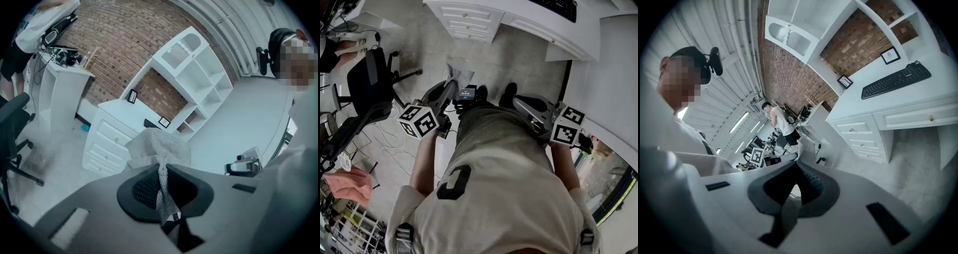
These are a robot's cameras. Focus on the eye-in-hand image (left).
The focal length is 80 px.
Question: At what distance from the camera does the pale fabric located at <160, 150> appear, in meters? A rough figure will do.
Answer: Around 0.12m.

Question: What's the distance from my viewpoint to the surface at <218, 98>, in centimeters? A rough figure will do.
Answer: Somewhere near 85cm.

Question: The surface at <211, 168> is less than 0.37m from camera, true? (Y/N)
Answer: N

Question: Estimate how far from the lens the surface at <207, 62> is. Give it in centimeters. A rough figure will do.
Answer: Roughly 76cm.

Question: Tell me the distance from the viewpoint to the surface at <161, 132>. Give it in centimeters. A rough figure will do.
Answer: About 14cm from the camera.

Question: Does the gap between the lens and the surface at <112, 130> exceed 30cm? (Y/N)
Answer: Y

